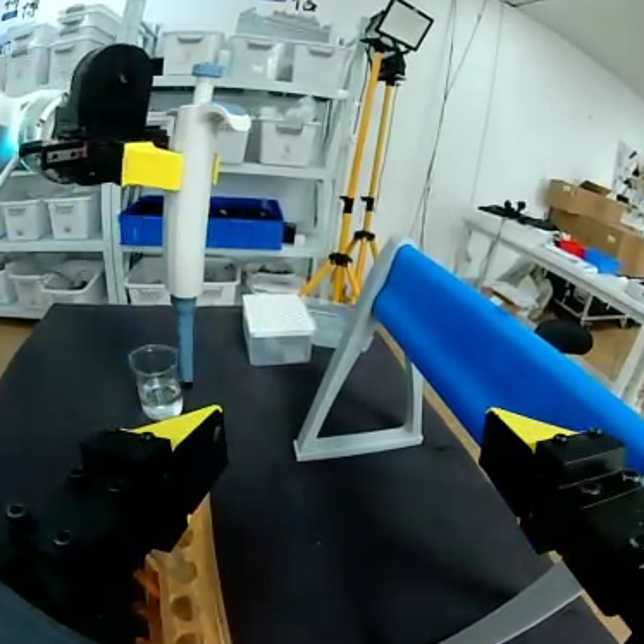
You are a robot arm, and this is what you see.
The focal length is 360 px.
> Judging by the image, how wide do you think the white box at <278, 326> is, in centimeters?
10.8 cm or so.
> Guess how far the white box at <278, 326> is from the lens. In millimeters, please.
561 mm, roughly.
